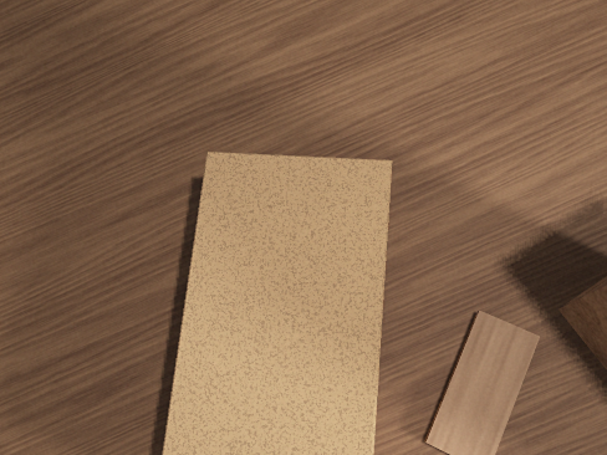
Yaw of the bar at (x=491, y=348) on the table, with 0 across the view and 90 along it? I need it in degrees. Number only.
65

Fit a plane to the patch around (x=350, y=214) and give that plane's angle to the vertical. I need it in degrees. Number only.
90

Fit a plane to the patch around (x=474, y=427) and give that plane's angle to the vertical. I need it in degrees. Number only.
90

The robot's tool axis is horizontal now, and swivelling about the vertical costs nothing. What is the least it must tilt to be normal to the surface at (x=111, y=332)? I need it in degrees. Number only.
90

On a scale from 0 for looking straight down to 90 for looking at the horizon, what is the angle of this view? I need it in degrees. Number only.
16

